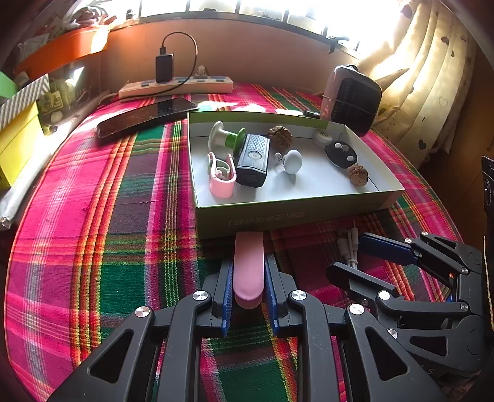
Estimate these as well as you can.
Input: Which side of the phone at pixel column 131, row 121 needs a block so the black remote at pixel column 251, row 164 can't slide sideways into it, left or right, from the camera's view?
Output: right
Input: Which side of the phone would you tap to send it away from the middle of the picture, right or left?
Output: right
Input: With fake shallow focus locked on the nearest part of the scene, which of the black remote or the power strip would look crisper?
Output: the black remote
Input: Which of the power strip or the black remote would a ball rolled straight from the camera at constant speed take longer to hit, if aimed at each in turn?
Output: the power strip
